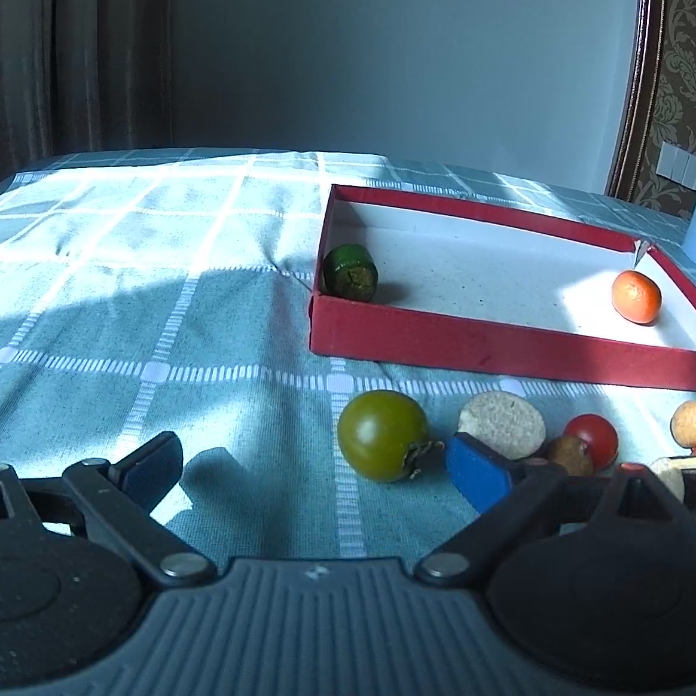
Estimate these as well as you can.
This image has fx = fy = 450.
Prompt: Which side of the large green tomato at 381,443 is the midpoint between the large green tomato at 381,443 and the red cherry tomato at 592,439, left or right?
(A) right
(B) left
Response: (A)

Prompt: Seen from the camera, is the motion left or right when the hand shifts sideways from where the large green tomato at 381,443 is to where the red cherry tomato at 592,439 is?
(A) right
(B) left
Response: (A)

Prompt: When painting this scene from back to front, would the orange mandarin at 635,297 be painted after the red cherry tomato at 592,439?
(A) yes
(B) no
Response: (B)

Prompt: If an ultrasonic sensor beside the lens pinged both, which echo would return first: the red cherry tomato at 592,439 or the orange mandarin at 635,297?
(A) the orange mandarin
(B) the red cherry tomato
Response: (B)

